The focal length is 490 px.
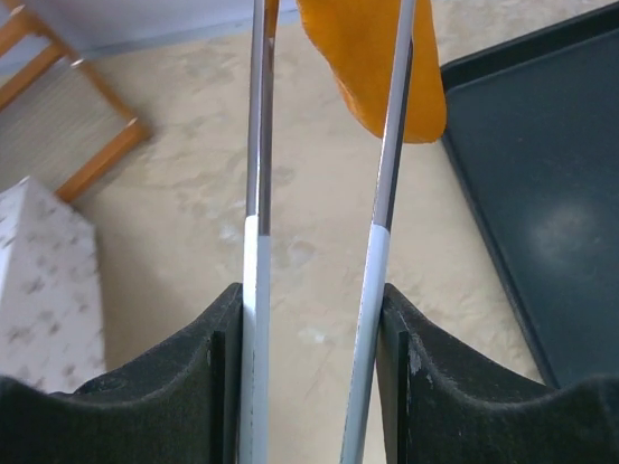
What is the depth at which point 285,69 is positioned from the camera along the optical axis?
52.5 centimetres

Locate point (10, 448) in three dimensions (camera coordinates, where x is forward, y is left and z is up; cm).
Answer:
(3.5, 2.2, -1.6)

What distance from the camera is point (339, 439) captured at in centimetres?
40.2

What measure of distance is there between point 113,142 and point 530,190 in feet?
1.372

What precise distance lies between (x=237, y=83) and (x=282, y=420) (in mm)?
351

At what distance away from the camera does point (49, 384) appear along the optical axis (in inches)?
12.40

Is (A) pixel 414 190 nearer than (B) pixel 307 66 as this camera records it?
Yes

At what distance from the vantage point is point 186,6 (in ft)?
1.777

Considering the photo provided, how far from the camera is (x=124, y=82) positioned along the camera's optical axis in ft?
1.860

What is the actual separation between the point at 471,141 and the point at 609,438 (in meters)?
0.454

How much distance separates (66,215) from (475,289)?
386 millimetres

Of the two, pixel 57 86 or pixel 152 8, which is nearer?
pixel 152 8

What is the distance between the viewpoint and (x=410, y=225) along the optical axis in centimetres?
44.5

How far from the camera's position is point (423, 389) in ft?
0.242

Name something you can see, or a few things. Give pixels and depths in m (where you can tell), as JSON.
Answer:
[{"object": "black tray", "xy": [618, 191], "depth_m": 0.414}, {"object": "flat orange fake bread", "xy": [355, 35]}]

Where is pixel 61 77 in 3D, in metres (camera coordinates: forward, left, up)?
(0.584, 0.298, 0.185)

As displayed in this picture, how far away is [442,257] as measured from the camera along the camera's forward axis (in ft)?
1.411
